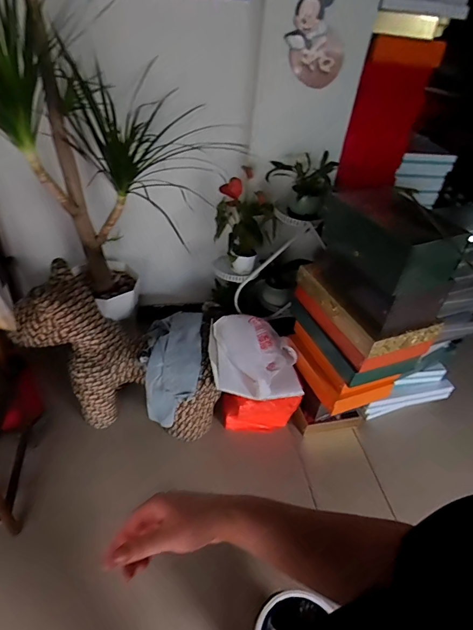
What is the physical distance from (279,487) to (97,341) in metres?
1.07

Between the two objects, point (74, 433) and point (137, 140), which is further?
point (74, 433)

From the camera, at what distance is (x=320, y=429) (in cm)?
176.1

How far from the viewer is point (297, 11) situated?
1.34m

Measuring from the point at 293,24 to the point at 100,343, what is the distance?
1351 millimetres

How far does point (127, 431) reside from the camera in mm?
1843

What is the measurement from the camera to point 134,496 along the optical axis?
1.75 metres

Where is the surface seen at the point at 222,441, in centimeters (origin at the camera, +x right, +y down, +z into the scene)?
(-6.7, 61.3, 190.1)

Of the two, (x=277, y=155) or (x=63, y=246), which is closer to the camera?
(x=277, y=155)

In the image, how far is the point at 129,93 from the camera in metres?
1.50

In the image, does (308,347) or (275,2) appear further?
(308,347)

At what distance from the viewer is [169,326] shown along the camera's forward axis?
1554 millimetres

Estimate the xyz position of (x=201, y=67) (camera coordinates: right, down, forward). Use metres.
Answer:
(-0.134, -0.937, 1.484)

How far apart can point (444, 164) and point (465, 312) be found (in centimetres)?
69.7

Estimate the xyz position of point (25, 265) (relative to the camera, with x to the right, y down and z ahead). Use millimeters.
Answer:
(-996, -233, 1851)

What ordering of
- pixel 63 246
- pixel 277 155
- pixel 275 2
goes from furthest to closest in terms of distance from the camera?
1. pixel 63 246
2. pixel 277 155
3. pixel 275 2

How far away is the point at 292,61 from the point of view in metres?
1.44

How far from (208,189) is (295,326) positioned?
699 mm

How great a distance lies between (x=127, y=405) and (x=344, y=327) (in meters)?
1.08

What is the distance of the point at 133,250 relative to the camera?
1871 mm

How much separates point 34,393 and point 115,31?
1.39m

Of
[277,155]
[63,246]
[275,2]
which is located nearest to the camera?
[275,2]

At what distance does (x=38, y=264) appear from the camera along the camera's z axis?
73.49 inches
